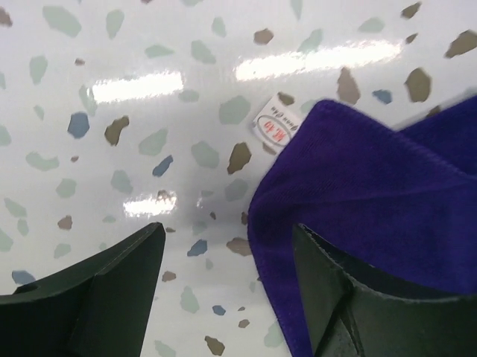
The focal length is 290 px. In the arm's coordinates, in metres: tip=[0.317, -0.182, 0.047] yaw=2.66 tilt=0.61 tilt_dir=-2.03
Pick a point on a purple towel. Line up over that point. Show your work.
Purple towel: pixel (388, 195)
Where the gripper would land: (230, 207)
Offset right in the picture ≈ 0.096 m
Offset up in the picture ≈ 0.010 m
Picture right, in the arm's axes = (cos(yaw), sin(yaw)) = (cos(2.66), sin(2.66)) = (-0.886, 0.463)
Picture up, in the arm's axes = (-sin(yaw), cos(yaw)) = (-0.463, -0.886)
Move = offset right × picture right + offset up × picture up = 0.096 × (-0.886, 0.463) + 0.010 × (-0.463, -0.886) = (-0.090, 0.036) m
New position = tip + move = (0.317, -0.182) + (-0.090, 0.036) = (0.227, -0.146) m
Length of the move = √((-0.090)² + 0.036²) = 0.097 m
Lined up before the move (within 0.02 m)? 0.097 ≥ 0.02, so no
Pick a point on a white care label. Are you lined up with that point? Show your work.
White care label: pixel (276, 124)
Where the gripper would land: (230, 207)
Offset right in the picture ≈ 0.027 m
Offset up in the picture ≈ 0.051 m
Picture right, in the arm's axes = (cos(yaw), sin(yaw)) = (cos(2.66), sin(2.66)) = (-0.886, 0.463)
Picture up, in the arm's axes = (-sin(yaw), cos(yaw)) = (-0.463, -0.886)
Move = offset right × picture right + offset up × picture up = 0.027 × (-0.886, 0.463) + 0.051 × (-0.463, -0.886) = (-0.048, -0.033) m
New position = tip + move = (0.317, -0.182) + (-0.048, -0.033) = (0.269, -0.215) m
Length of the move = √((-0.048)² + (-0.033)²) = 0.058 m
Lined up (within 0.02 m)? 0.058 ≥ 0.02, so no
